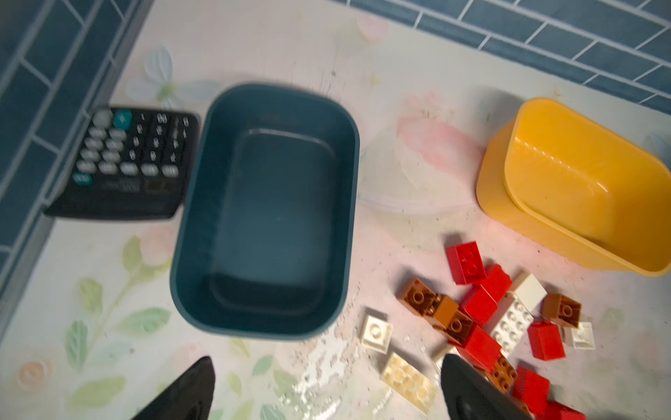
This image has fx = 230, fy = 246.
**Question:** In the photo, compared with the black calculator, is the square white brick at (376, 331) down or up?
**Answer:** down

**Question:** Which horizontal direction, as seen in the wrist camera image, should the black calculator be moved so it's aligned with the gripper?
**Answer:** right

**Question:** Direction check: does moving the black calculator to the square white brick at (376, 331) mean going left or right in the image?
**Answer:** right

